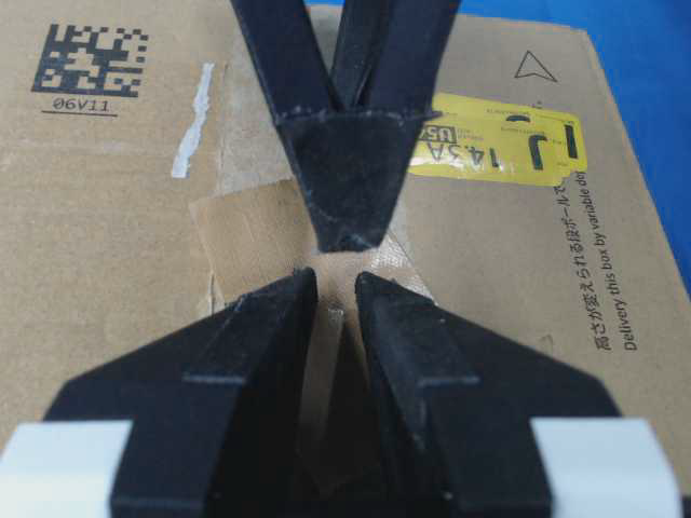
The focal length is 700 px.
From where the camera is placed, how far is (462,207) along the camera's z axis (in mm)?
195

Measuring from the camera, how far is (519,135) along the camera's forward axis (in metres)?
0.214

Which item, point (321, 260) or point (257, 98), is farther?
point (257, 98)

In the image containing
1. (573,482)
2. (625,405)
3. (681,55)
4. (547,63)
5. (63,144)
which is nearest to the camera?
(573,482)

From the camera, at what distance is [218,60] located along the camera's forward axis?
217mm

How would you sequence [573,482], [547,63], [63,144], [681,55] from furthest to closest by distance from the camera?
[681,55] > [547,63] > [63,144] > [573,482]

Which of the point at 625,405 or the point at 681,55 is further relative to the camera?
the point at 681,55

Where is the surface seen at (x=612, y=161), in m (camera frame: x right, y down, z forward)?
(0.083, -0.033, 0.214)

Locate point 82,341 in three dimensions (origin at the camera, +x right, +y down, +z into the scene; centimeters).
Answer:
(-5.9, 1.7, 16.0)

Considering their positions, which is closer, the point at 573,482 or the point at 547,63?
the point at 573,482

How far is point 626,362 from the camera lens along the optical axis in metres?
0.176

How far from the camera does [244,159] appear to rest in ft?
0.644

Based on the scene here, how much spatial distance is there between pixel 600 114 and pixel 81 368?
17.2cm

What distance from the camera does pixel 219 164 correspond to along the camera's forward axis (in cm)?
19.4

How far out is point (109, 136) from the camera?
0.197m

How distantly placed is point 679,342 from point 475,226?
6.0cm

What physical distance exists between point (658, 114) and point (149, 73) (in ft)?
0.966

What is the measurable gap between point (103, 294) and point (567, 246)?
123 millimetres

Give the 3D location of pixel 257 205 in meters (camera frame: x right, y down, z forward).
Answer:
(-0.022, -0.016, 0.184)

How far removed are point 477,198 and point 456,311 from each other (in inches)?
1.53

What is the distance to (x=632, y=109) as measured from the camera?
1.275 ft

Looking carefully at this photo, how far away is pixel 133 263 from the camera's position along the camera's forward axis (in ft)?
0.569

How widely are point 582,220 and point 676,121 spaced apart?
0.761ft
